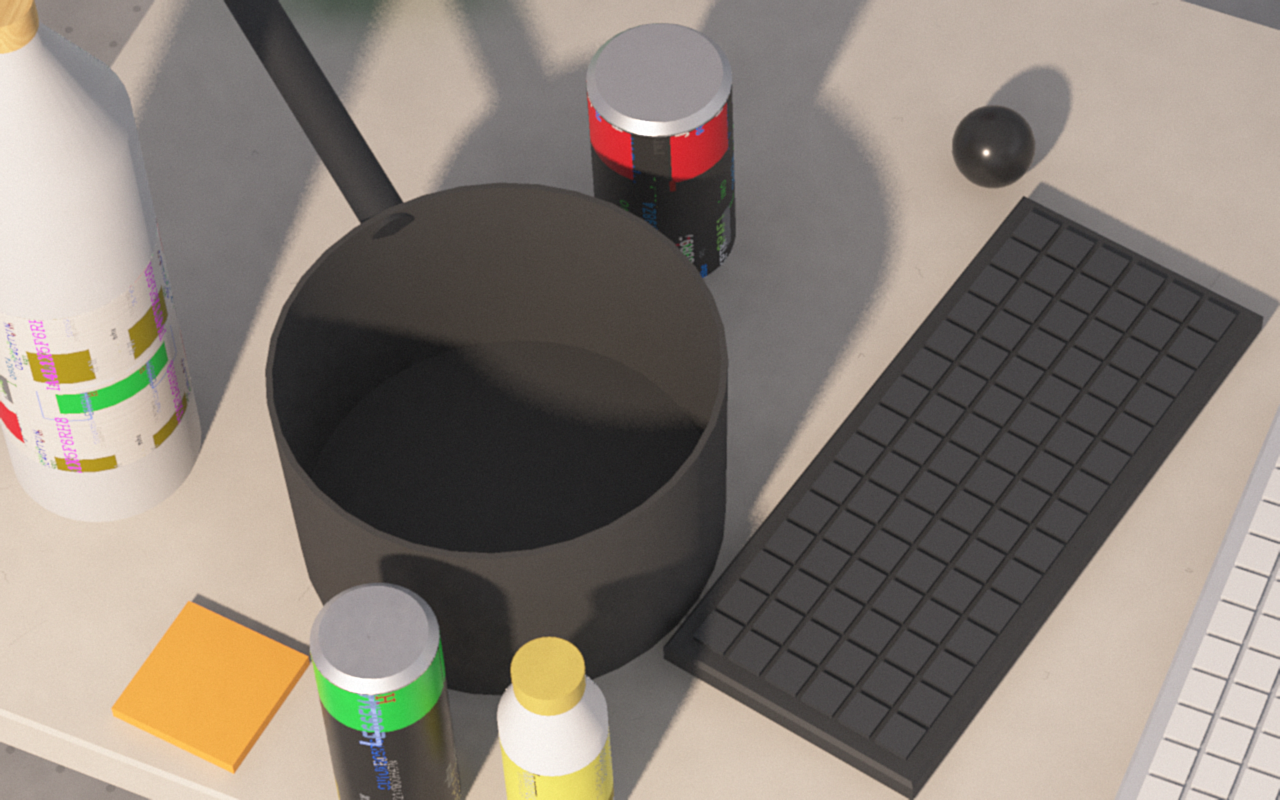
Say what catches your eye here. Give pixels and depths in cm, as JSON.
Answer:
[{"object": "keyboard", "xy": [963, 496], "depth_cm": 182.5}, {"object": "can", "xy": [384, 696], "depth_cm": 164.7}]

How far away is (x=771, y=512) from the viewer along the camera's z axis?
1.83 metres

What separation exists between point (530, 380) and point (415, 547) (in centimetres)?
20.2

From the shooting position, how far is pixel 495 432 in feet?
6.14

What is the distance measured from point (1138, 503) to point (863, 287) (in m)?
0.17

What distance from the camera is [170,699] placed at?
70.49 inches

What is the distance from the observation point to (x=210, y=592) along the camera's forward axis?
6.005 ft

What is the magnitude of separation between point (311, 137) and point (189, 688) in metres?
0.25

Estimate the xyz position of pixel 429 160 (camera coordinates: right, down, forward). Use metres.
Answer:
(-0.102, -0.116, 1.969)

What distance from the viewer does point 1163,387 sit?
1856 mm

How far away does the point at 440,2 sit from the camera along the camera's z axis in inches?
79.81

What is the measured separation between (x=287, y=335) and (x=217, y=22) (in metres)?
0.29

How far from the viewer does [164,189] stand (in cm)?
196.5

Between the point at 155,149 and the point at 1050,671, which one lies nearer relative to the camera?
the point at 1050,671

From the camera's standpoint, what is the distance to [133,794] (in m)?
2.86

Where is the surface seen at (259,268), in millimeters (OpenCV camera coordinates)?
(-181, -62, 1935)

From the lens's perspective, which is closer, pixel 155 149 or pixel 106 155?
pixel 106 155

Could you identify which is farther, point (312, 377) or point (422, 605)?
point (312, 377)
